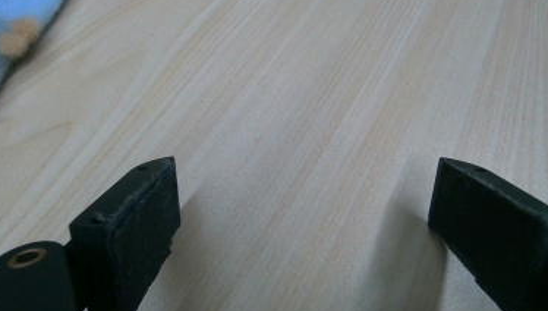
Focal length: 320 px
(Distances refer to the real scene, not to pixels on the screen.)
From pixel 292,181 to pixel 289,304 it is 38 mm.
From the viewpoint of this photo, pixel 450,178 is 80 mm away.
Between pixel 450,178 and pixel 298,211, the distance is 45 mm.
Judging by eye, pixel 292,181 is 108 mm from the camera.
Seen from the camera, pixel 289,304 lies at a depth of 90 mm.
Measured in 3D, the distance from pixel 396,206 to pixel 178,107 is 87 mm.
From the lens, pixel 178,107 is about 123 mm away.
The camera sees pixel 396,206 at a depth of 104 mm.
